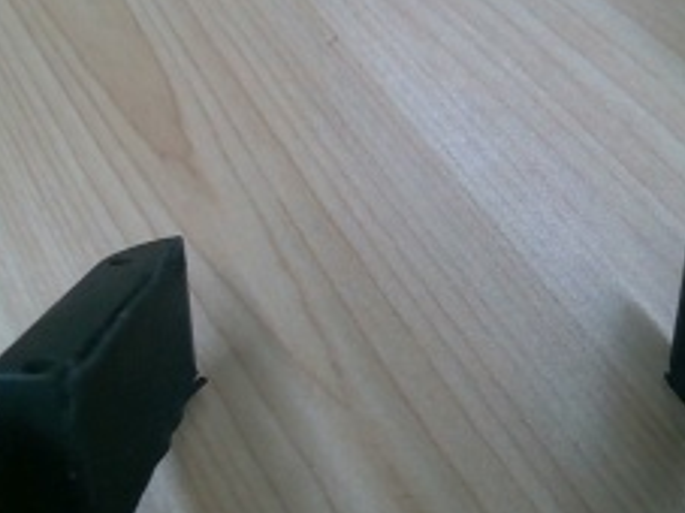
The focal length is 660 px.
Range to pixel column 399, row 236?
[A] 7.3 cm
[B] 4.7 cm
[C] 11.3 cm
C
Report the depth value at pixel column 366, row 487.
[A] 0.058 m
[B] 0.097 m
B
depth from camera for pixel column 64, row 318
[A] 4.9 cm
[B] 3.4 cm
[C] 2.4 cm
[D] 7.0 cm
D
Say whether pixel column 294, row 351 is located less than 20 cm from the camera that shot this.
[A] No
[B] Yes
B
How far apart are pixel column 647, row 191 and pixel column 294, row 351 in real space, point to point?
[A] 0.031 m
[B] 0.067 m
B
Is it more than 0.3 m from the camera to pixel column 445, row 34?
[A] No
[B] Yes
A
